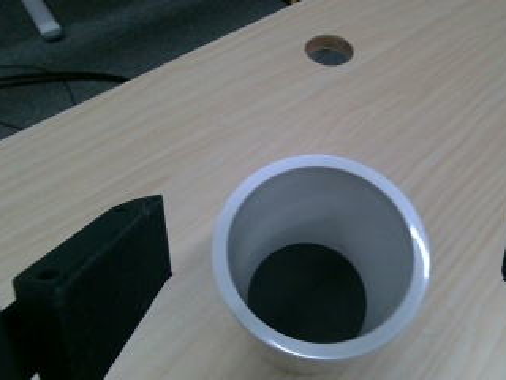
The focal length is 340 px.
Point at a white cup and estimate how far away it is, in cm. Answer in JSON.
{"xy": [318, 200], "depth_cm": 18.3}
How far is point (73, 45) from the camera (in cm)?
130.1
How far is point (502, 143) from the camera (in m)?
0.298
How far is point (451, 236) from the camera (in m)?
0.248
